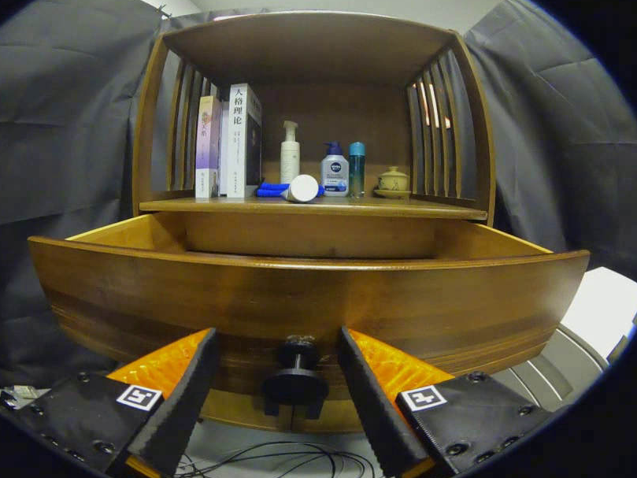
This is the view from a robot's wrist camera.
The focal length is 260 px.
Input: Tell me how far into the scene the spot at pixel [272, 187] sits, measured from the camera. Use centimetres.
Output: The z-distance from the camera to the spot at pixel [272, 187] is 49.2 centimetres.
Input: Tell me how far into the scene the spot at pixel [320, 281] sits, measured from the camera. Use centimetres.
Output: The z-distance from the camera to the spot at pixel [320, 281] is 13.6 centimetres.
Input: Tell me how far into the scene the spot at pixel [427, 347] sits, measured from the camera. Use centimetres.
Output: The z-distance from the camera to the spot at pixel [427, 347] is 15.4 centimetres.
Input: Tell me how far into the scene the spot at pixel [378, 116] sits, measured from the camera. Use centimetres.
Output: The z-distance from the camera to the spot at pixel [378, 116] is 62.1 centimetres.
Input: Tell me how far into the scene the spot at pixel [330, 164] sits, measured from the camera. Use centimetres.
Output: The z-distance from the camera to the spot at pixel [330, 164] is 53.9 centimetres.
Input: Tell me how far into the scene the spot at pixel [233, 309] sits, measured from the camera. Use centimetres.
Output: The z-distance from the camera to the spot at pixel [233, 309] is 13.8 centimetres.
